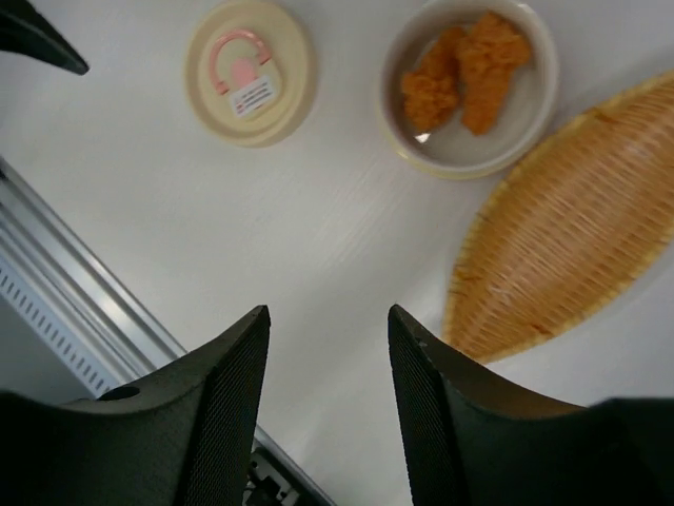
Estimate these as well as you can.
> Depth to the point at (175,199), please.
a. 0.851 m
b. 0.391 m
b
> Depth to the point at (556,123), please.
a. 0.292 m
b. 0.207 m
a
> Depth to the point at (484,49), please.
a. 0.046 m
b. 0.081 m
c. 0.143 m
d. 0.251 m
d
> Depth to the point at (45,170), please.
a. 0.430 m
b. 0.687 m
a
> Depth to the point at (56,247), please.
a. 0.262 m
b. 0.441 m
b
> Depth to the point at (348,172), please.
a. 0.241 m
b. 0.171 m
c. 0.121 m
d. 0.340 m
d
